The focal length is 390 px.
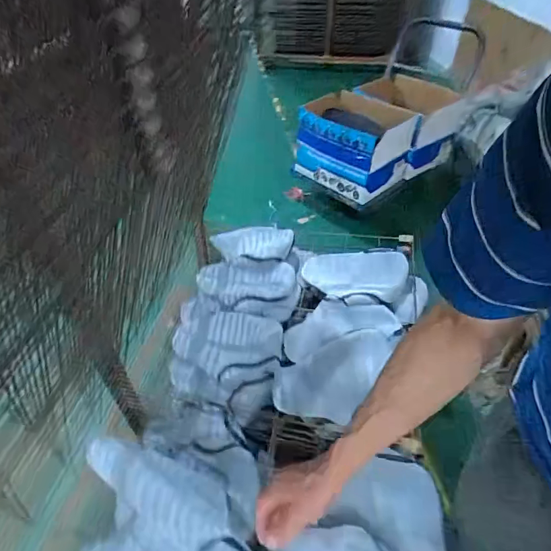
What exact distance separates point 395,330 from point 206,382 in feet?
1.53

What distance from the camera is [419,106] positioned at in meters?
2.10

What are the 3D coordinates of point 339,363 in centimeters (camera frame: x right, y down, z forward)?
(14.2, 19.6, 92.3)

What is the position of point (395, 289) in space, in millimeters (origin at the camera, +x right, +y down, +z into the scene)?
(307, 35, 1041)

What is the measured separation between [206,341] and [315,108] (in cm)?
135.1

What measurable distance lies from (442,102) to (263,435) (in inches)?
80.56

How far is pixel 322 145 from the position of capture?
70.21 inches

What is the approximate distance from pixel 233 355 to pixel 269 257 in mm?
308

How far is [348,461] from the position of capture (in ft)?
1.69

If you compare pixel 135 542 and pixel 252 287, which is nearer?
pixel 135 542

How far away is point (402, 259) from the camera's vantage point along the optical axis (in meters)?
1.09

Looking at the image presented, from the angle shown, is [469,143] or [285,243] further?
[469,143]

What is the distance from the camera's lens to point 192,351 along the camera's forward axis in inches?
40.89

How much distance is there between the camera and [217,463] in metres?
0.85

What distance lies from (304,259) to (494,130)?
1.59 metres

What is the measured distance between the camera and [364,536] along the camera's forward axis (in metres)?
0.69

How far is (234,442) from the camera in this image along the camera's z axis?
3.016ft

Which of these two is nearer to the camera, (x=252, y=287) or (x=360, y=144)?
(x=252, y=287)

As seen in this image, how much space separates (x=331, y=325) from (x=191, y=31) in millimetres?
766

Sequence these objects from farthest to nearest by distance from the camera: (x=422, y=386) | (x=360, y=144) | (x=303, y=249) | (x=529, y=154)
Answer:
(x=360, y=144)
(x=303, y=249)
(x=422, y=386)
(x=529, y=154)

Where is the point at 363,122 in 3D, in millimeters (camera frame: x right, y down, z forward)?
(447, -782, 1981)

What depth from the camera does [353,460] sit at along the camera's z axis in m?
0.52

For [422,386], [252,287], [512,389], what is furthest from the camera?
[252,287]
